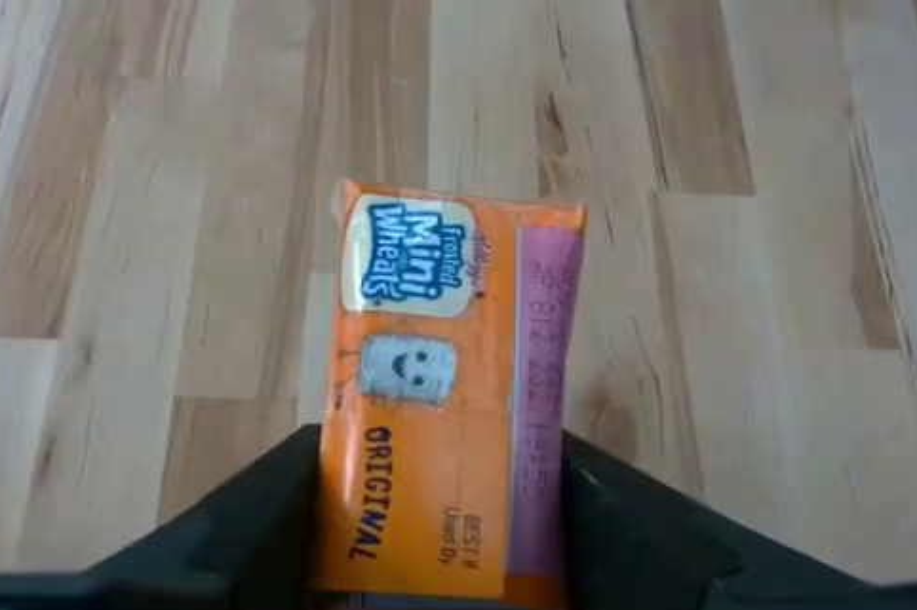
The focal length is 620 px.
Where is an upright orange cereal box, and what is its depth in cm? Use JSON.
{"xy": [446, 411], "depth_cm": 8.8}
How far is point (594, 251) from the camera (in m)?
0.24
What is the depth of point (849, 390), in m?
0.22
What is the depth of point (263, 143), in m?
0.25
